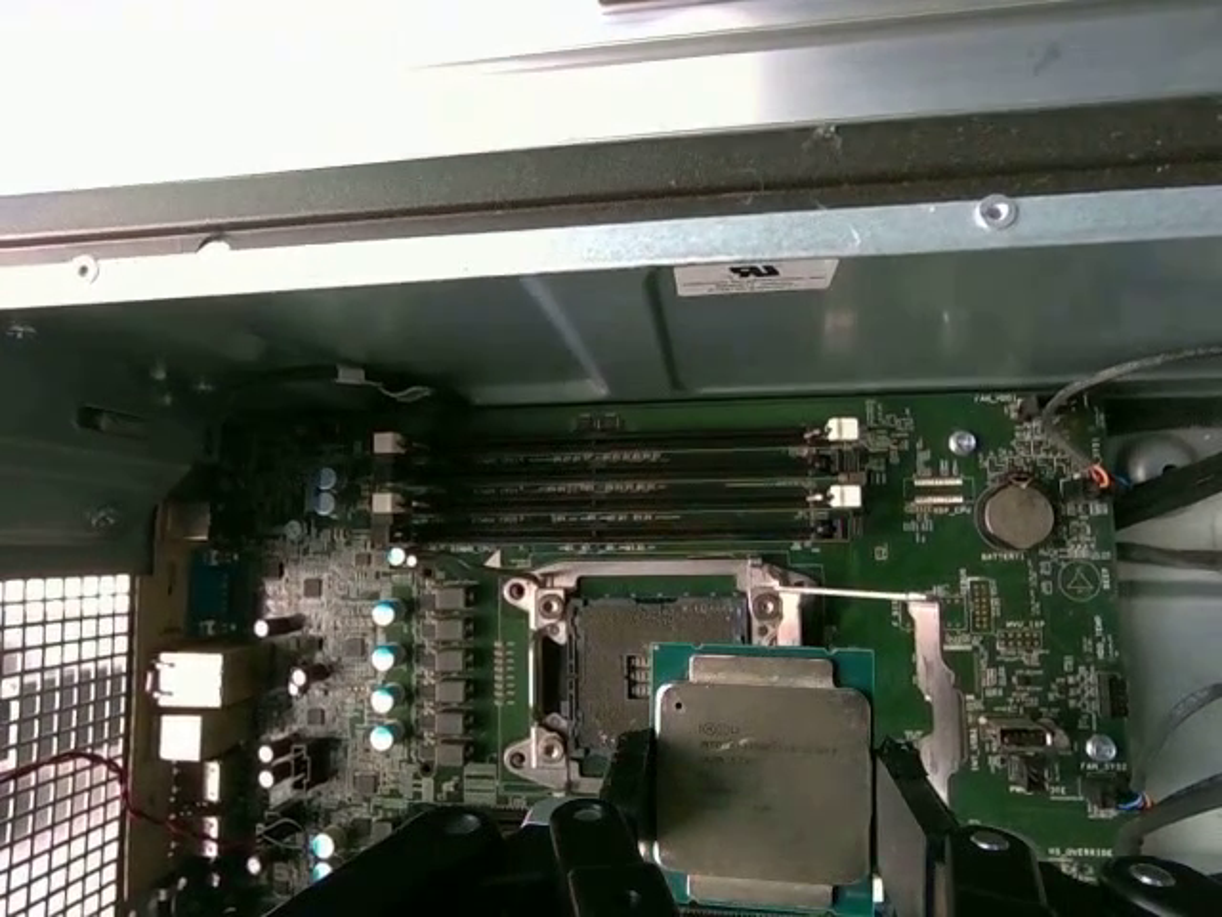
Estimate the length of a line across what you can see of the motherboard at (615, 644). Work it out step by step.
Physical size ≈ 27.6 cm
Edges: (275, 656), (1118, 627)
Size in pixels = √((1118 - 275)² + (656 - 627)²) = 843 px
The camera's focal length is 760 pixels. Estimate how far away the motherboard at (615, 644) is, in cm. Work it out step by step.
Depth = focal length × physical size / size in pixels = 760 × 27.6 / 843 = 24.9 cm
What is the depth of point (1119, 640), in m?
0.23
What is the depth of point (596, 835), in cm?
10.3
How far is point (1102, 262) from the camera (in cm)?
13.2
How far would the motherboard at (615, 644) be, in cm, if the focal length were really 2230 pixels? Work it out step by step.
Depth = focal length × physical size / size in pixels = 2230 × 27.6 / 843 = 73.0 cm
